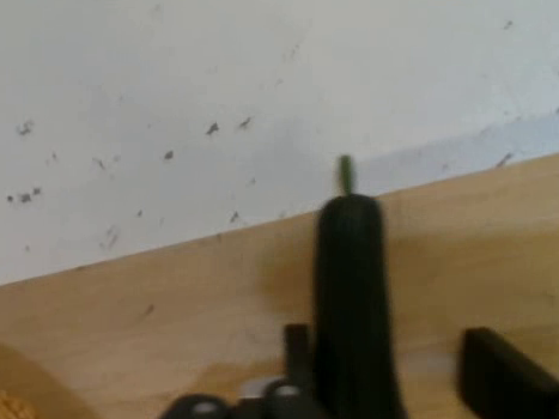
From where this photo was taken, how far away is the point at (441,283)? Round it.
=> The range from the camera to the point at (441,283) is 21 centimeters.
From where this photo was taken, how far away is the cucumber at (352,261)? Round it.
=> The range from the camera to the cucumber at (352,261) is 20 centimeters.
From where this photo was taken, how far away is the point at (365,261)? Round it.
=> The range from the camera to the point at (365,261) is 20 centimeters.
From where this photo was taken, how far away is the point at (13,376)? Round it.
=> The range from the camera to the point at (13,376) is 24 centimeters.
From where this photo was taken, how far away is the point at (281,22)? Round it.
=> The range from the camera to the point at (281,22) is 24 centimeters.
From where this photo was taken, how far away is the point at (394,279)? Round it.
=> The range from the camera to the point at (394,279) is 21 centimeters.
